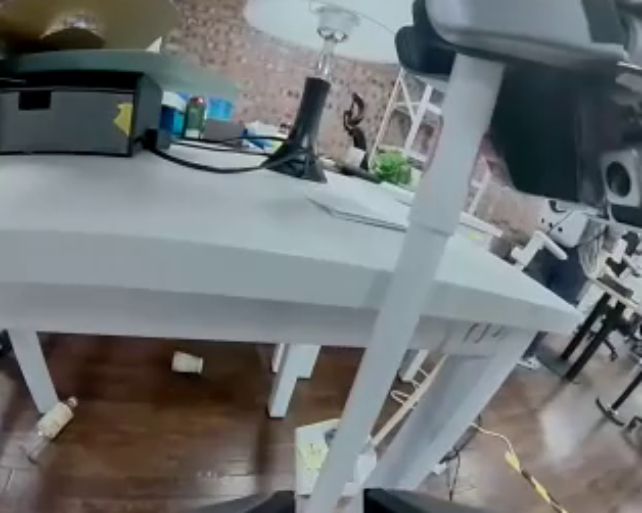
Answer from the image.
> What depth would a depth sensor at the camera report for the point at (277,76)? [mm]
2759
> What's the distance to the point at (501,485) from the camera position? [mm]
847
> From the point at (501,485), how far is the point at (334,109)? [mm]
3162
